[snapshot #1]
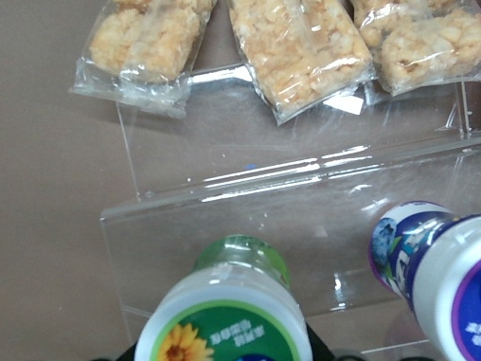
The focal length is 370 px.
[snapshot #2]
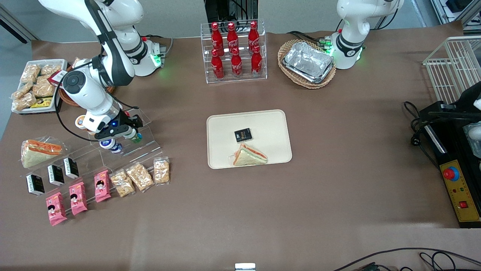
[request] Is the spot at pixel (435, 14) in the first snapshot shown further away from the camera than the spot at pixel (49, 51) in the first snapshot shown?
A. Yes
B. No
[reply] B
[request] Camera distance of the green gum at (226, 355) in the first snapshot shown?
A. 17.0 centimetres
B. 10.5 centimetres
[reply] B
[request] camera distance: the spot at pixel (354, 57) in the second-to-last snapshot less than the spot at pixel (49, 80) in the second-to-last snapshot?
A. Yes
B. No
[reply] A
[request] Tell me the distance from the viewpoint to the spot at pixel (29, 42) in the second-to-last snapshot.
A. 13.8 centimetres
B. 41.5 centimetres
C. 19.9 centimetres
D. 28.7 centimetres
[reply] D
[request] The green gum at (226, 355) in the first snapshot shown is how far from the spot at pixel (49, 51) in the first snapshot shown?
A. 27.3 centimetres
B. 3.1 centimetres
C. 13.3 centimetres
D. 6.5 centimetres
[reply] A
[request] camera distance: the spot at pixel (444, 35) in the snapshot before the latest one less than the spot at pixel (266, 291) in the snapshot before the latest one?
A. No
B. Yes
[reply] A
